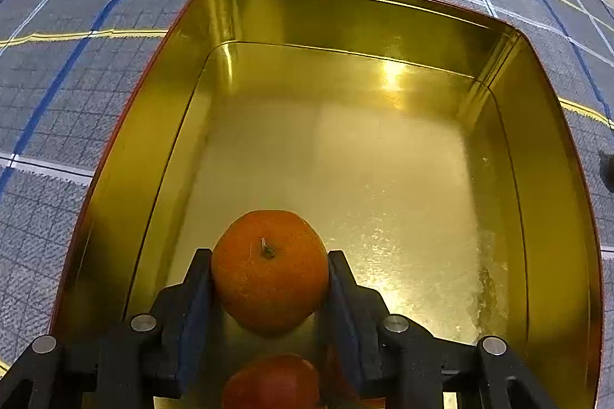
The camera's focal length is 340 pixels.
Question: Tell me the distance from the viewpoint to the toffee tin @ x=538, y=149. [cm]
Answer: Roughly 12.4 cm.

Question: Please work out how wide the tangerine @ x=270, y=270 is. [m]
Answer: Roughly 0.039 m.

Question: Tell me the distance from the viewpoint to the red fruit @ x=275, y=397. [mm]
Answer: Roughly 82 mm.

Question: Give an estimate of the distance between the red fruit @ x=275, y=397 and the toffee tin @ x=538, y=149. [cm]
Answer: Roughly 15.4 cm.

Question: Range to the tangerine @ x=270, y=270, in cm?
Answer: Roughly 9.8 cm.

